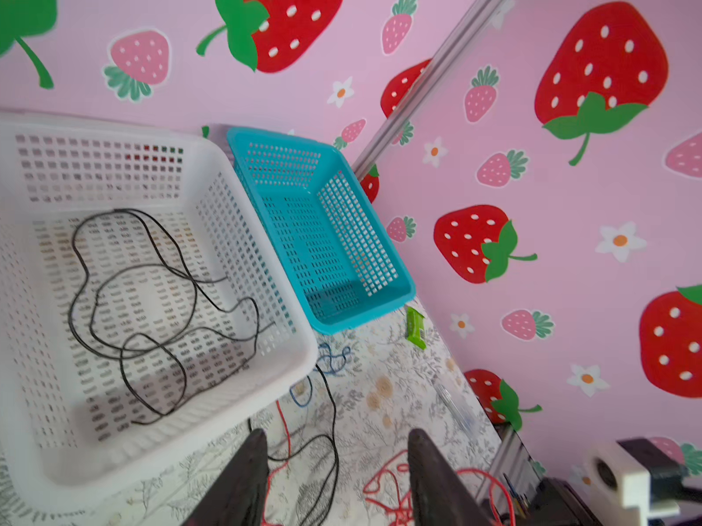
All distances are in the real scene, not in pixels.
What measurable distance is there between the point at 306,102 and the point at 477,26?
359 mm

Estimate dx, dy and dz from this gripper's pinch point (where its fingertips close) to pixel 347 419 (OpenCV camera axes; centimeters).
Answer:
(-0.3, 17.2, 35.3)

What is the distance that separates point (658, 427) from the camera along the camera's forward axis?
520mm

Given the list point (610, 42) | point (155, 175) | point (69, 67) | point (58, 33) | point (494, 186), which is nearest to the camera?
point (58, 33)

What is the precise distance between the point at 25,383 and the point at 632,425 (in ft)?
2.795

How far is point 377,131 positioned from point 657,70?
0.487 meters

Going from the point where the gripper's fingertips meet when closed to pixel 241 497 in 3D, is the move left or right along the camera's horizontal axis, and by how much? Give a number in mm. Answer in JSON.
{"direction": "left", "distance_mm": 22}

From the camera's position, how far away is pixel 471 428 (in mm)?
586

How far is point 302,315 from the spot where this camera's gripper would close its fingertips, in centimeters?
27.9

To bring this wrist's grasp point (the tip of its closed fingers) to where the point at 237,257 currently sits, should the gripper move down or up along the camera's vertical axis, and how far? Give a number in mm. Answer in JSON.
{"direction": "up", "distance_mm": 59}

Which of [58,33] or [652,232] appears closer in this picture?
[58,33]

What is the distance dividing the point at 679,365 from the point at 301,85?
0.757 m

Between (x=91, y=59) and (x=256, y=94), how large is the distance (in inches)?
8.10

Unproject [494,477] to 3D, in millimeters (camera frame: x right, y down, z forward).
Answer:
(276, 389, 566)

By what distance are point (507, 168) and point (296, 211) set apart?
0.433 metres

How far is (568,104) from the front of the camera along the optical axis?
1.736ft

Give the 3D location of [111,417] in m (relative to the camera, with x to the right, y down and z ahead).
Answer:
(-0.243, 0.147, 0.286)

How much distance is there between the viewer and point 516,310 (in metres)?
0.638

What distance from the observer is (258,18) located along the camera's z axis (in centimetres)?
38.4

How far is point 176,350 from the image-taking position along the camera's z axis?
351 millimetres

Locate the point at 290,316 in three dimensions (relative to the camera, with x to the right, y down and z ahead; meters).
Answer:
(-0.078, 0.064, 0.371)

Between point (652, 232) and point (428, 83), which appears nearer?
point (652, 232)

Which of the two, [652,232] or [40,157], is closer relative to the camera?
[40,157]

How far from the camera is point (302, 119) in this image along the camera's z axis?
1.881 ft

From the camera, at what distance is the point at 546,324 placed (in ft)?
1.991

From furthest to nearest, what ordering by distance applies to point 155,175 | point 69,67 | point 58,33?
point 155,175, point 69,67, point 58,33

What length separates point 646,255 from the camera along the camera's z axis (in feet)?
1.629
